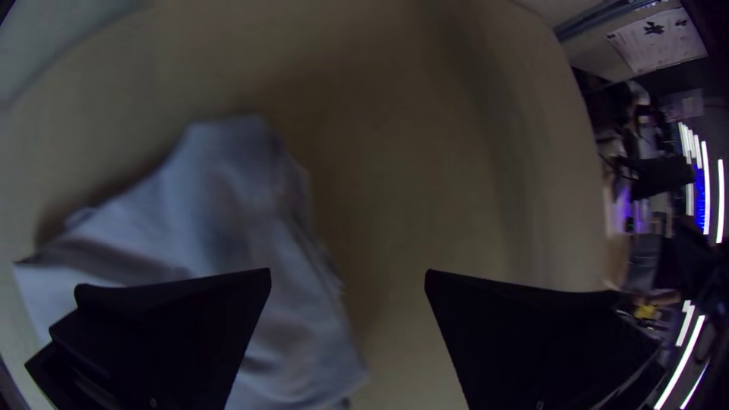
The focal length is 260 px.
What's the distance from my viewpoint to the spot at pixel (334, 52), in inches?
9.0 inches

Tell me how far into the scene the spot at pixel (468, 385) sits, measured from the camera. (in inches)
2.6 inches

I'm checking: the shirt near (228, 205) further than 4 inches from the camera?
yes

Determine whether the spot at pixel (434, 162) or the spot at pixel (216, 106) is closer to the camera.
the spot at pixel (216, 106)

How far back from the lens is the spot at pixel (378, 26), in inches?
9.7 inches

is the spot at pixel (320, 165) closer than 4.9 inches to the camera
no

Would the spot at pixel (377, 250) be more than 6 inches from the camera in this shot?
yes

